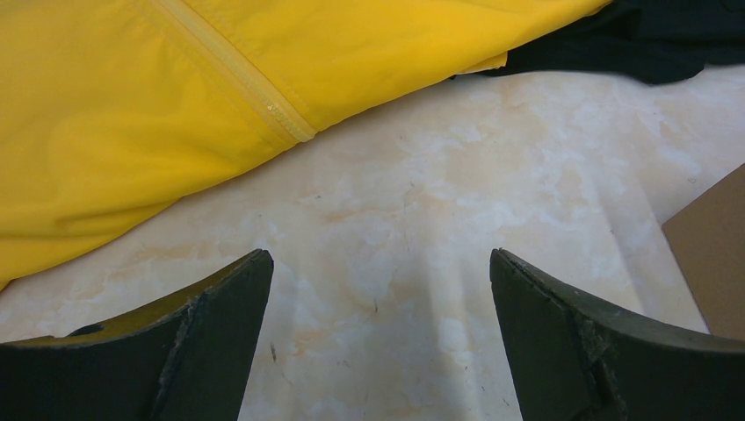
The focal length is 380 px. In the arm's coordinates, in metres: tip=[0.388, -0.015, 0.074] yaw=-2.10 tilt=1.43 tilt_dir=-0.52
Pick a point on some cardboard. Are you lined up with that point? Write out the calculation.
Cardboard: at (705, 231)
Going straight down, the gripper lands at: (387, 305)
Offset right in the image ≈ 0.154 m
Offset up in the image ≈ 0.023 m
Image right, in the arm's axes = (cos(yaw), sin(yaw)) = (cos(-2.10), sin(-2.10)) = (-0.505, -0.863)
Image up, in the arm's axes = (-sin(yaw), cos(yaw)) = (0.863, -0.505)
Move = offset right · image right + offset up · image up = 0.154 · (-0.505, -0.863) + 0.023 · (0.863, -0.505) = (-0.058, -0.145) m
Target = tip + move = (0.388, -0.015) + (-0.058, -0.145) = (0.330, -0.160) m
Distance to move = √((-0.058)² + (-0.145)²) = 0.156 m
Lined up (within 0.02 m)? 0.156 ≥ 0.02, so no
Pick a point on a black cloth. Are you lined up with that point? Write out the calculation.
Black cloth: at (650, 39)
Going straight down, the gripper lands at: (387, 305)
Offset right in the image ≈ 0.192 m
Offset up in the image ≈ 0.182 m
Image right, in the arm's axes = (cos(yaw), sin(yaw)) = (cos(-2.10), sin(-2.10)) = (-0.505, -0.863)
Image up, in the arm's axes = (-sin(yaw), cos(yaw)) = (0.863, -0.505)
Move = offset right · image right + offset up · image up = 0.192 · (-0.505, -0.863) + 0.182 · (0.863, -0.505) = (0.060, -0.258) m
Target = tip + move = (0.388, -0.015) + (0.060, -0.258) = (0.448, -0.273) m
Distance to move = √(0.060² + (-0.258)²) = 0.265 m
Lined up (within 0.02 m)? 0.265 ≥ 0.02, so no
